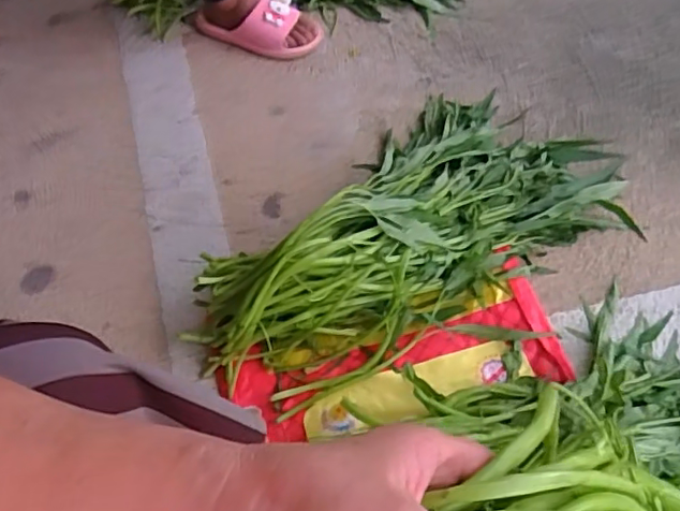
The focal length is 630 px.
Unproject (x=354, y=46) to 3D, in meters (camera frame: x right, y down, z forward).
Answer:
(0.025, -0.364, 1.103)

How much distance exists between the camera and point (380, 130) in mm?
1017

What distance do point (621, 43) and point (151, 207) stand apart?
81.7 centimetres

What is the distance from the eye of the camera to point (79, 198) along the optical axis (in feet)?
3.212

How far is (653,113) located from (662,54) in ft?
0.398

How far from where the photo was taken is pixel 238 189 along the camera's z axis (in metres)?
0.972

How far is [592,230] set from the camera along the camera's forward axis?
90.5 centimetres

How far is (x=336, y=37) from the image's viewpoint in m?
1.106

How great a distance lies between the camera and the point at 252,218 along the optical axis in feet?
3.117

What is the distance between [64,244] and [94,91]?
0.279m

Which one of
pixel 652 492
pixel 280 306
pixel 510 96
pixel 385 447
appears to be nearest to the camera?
pixel 385 447

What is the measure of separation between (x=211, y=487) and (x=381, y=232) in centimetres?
54.5

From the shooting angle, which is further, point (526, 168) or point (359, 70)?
point (359, 70)

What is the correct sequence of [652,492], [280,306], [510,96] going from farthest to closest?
1. [510,96]
2. [280,306]
3. [652,492]

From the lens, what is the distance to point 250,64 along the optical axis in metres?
1.092

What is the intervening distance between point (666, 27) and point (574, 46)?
0.156m

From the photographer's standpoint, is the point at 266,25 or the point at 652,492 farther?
the point at 266,25

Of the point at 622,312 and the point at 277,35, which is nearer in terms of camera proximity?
the point at 622,312

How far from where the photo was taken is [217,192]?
975mm

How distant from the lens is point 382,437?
0.286 metres

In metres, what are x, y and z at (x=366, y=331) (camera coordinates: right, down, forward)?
(0.034, 0.098, 0.819)

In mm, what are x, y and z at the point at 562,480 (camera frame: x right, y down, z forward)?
(101, 102, 286)

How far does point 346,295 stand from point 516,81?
1.711 feet
